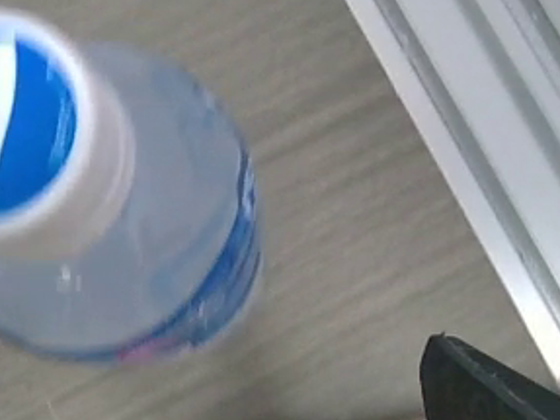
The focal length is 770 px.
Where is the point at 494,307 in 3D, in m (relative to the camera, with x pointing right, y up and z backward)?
(0.082, -0.038, -0.300)

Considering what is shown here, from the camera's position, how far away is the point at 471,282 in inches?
11.86

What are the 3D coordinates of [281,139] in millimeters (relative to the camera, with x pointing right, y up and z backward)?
(0, 28, -310)

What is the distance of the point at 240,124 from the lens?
0.311 metres

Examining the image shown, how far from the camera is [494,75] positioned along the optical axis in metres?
0.326

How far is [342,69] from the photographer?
316 mm

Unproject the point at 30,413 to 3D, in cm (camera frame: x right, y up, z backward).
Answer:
(-9.7, -7.9, -28.6)

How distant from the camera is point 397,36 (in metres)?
0.328

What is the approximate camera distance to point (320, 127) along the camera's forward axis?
0.311 meters

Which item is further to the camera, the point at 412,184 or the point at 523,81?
the point at 523,81

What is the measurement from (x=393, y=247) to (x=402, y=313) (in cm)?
2.6

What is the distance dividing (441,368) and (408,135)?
18.4 cm

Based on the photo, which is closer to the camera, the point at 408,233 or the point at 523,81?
the point at 408,233

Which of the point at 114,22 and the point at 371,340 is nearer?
the point at 371,340

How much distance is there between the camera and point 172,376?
29.0 centimetres

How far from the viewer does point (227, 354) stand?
0.292m

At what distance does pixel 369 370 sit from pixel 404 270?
0.134 ft

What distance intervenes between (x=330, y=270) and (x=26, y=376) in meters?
0.126

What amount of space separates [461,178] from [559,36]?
82 millimetres

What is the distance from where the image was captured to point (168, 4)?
12.59 inches
